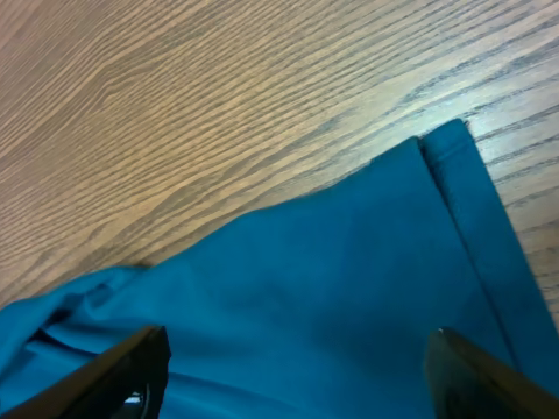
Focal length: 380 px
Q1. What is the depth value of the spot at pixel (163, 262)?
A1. 0.246 m

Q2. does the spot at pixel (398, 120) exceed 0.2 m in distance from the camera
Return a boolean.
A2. False

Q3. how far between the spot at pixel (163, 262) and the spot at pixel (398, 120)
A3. 0.167 m

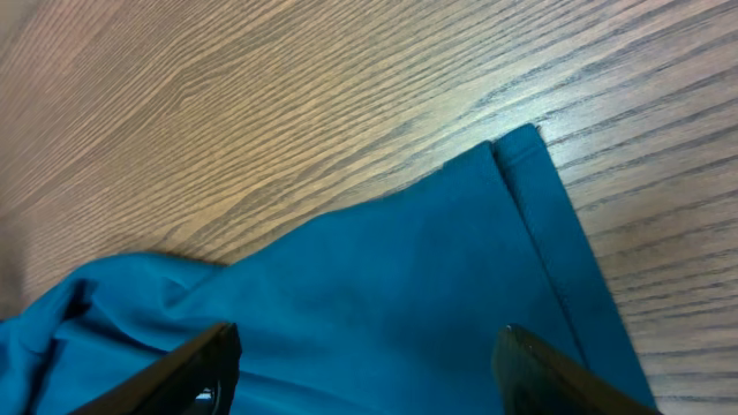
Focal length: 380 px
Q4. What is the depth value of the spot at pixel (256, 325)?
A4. 0.233 m

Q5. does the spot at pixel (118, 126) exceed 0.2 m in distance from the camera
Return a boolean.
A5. True

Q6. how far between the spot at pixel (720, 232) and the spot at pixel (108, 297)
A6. 0.390 m

